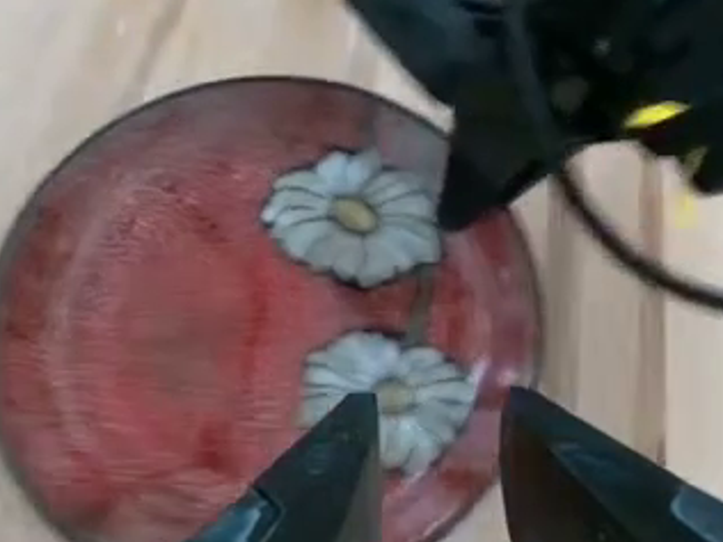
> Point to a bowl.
(250,335)
